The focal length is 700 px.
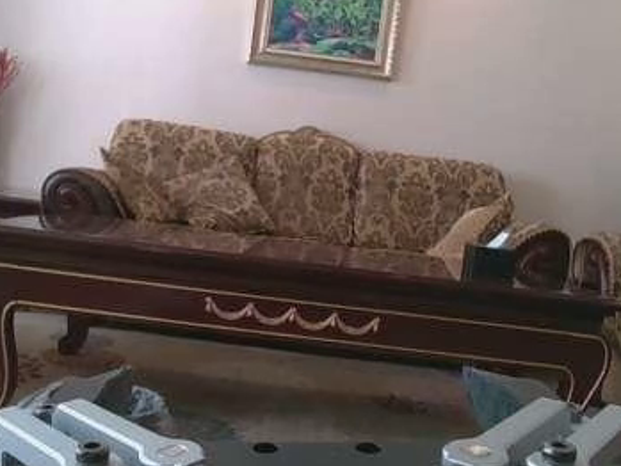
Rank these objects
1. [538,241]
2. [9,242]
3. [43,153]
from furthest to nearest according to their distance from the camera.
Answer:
1. [43,153]
2. [538,241]
3. [9,242]

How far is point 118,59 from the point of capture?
377.4cm

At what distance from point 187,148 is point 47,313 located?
3.570 ft

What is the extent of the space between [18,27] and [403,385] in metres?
2.807

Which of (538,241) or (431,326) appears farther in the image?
(538,241)

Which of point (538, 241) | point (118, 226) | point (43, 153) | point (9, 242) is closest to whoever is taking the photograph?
point (9, 242)

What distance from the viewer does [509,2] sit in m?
3.867

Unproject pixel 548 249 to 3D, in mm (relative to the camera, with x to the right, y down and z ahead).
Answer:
(1003, 70, 3015)

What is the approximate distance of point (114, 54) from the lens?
3770 mm

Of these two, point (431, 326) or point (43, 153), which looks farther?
point (43, 153)

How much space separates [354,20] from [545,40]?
3.456 feet

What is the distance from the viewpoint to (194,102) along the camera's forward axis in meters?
3.814

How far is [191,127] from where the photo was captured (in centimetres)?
355.7

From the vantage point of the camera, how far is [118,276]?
1.781 m

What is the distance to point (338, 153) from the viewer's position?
11.850 feet

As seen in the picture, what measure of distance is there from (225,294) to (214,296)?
0.092ft

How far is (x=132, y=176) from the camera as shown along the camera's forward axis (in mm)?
3093

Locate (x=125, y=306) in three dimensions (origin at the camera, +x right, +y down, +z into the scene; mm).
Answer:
(-481, 191, 1783)

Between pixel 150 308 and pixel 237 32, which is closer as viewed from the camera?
pixel 150 308

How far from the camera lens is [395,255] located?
239.7cm

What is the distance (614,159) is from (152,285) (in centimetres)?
305.3

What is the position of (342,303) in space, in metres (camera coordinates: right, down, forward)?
(0.080, 0.181, 1.816)

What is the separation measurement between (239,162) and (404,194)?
85.2 centimetres
